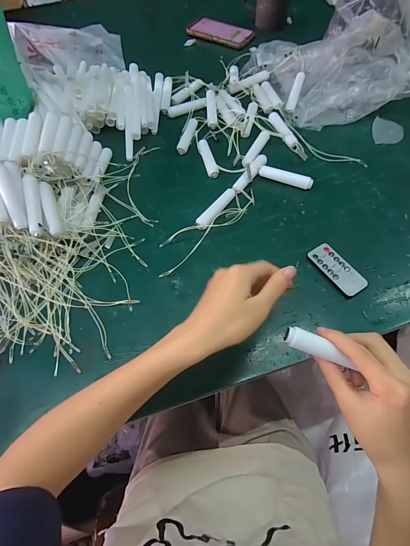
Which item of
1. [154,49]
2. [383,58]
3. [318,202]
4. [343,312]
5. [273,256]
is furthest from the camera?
[154,49]

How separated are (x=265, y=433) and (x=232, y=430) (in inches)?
2.58

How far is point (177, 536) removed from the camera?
33.8 centimetres

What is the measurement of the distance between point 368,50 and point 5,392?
84.2 cm

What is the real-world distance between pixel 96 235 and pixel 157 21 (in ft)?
2.545

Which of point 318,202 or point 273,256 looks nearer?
point 273,256

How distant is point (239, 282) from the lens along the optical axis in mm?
279

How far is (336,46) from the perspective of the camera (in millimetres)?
565

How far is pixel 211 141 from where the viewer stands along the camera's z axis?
21.71 inches

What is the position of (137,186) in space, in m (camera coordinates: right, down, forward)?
(-0.118, -0.151, 0.505)

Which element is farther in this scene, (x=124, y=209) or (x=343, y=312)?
(x=124, y=209)

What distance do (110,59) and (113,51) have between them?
0.088ft

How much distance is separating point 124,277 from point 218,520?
1.181 ft

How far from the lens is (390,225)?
17.77 inches

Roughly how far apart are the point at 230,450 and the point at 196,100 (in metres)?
0.695

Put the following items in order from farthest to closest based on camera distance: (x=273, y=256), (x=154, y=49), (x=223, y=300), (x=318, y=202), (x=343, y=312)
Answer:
(x=154, y=49), (x=318, y=202), (x=273, y=256), (x=343, y=312), (x=223, y=300)

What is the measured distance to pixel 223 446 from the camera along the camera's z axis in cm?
54.7

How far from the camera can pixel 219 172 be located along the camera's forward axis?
1.659ft

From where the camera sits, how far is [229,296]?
0.893 ft

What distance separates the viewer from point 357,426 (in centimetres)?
25.7

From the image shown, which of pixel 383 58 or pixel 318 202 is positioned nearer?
pixel 318 202

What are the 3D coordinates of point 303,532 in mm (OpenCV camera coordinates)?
(137, 363, 402)

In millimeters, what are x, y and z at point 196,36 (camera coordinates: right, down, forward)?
(-23, -625, 761)
